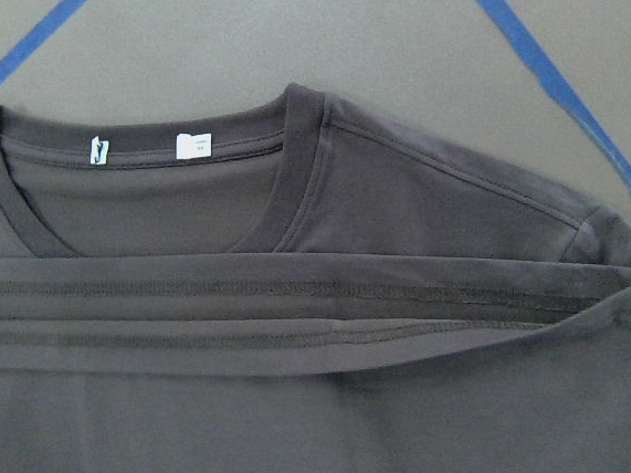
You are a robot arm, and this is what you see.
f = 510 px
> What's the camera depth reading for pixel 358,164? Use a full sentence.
The distance between the lens and pixel 358,164 is 0.260 m.
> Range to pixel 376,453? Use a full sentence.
Seen from the camera, pixel 376,453 lies at a depth of 0.259 m.
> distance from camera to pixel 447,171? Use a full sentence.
As far as I can tell, pixel 447,171 is 0.252 m from the camera.
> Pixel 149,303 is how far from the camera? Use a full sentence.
From the viewpoint of this photo, pixel 149,303 is 0.276 m away.
